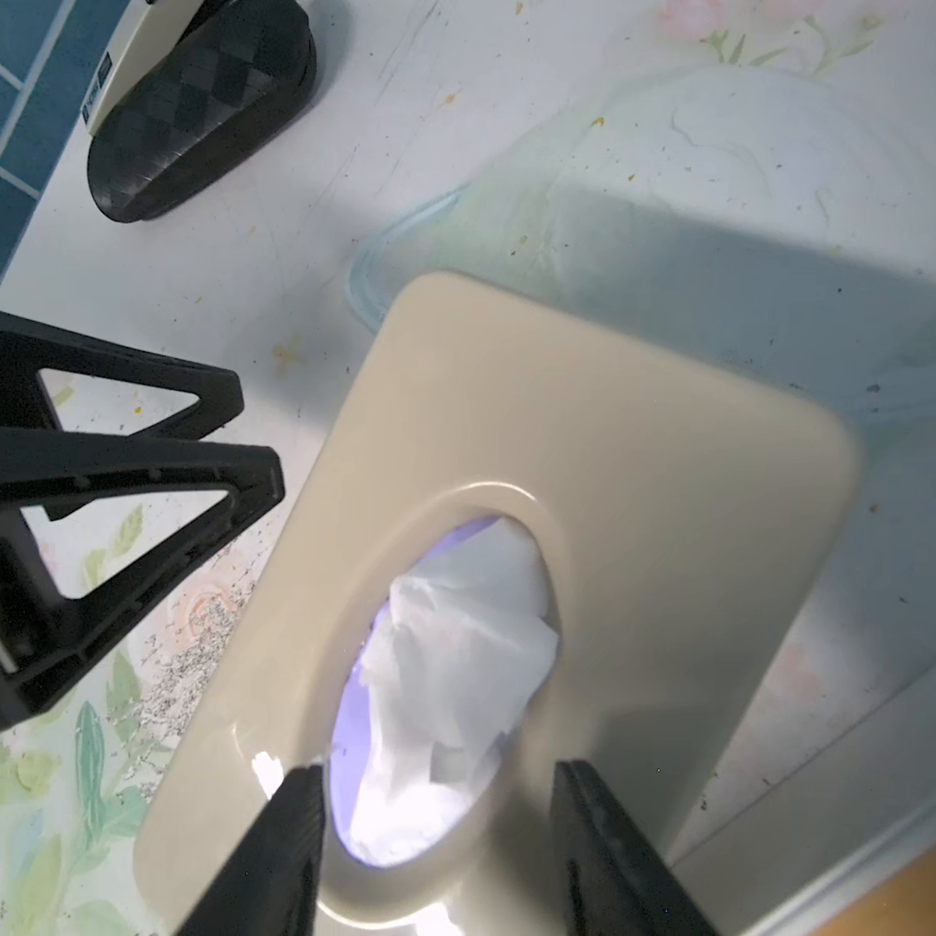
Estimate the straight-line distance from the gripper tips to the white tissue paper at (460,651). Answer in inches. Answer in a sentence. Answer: The straight-line distance between the gripper tips and the white tissue paper is 0.9 inches.
